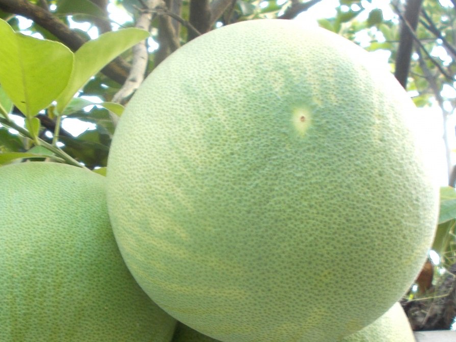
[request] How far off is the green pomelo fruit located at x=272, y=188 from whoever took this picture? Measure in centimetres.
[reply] Approx. 36.4 centimetres.
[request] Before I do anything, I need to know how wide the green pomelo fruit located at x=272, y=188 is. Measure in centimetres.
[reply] Approx. 14.9 centimetres.
